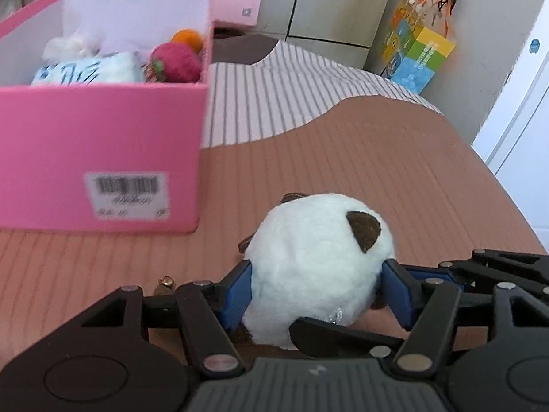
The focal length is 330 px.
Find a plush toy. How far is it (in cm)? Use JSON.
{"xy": [317, 253], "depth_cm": 13.2}
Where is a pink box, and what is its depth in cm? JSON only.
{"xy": [77, 157], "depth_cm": 14.1}
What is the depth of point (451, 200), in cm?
32.9
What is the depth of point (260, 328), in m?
0.135
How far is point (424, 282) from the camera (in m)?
0.108
